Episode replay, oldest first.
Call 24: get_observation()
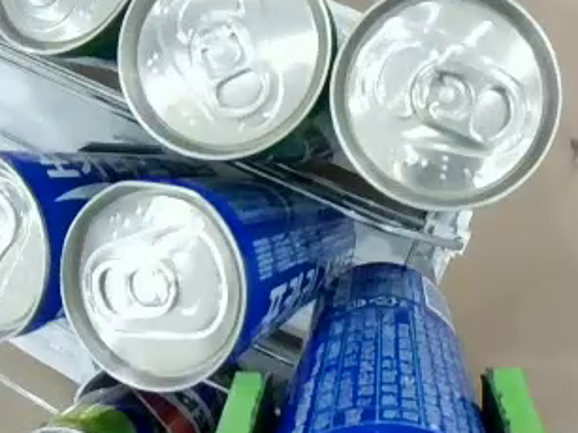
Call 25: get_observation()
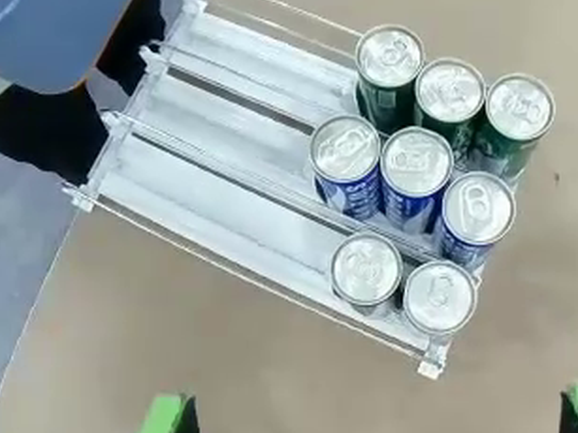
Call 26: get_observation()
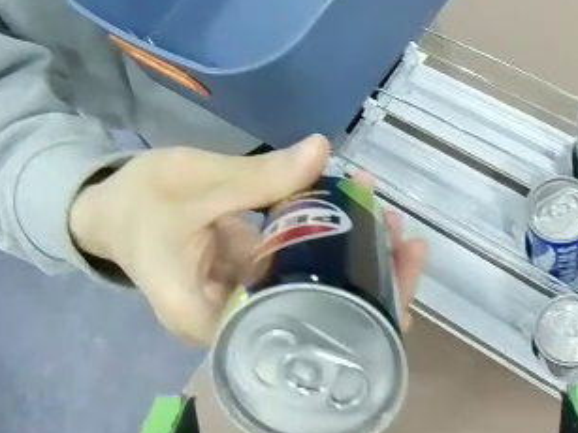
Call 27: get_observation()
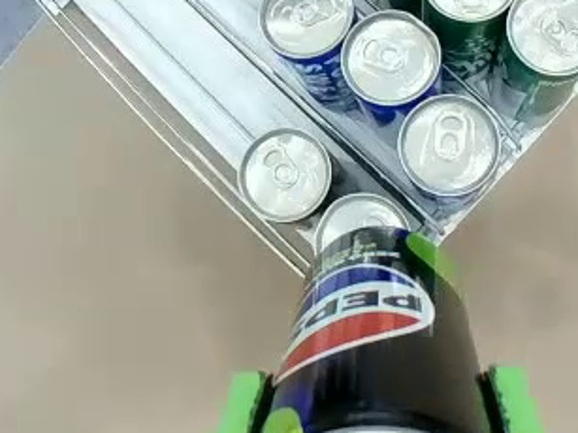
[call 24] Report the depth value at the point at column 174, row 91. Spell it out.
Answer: sixteen centimetres
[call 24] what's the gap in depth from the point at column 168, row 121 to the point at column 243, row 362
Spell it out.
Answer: fourteen centimetres
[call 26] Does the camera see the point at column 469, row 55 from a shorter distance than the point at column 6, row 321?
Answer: yes
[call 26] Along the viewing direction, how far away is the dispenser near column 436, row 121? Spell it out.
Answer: sixty-six centimetres
